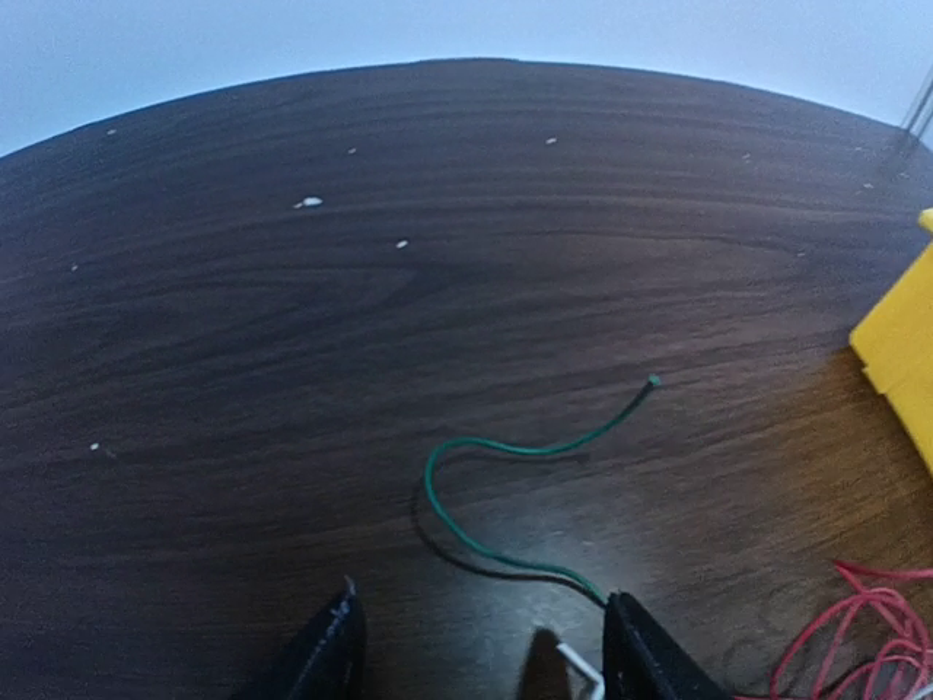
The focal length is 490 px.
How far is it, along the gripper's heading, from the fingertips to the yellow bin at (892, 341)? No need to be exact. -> About 9 cm
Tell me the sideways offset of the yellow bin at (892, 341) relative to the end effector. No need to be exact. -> Right 18 cm
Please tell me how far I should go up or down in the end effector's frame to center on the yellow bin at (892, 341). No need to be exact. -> Up 3 cm
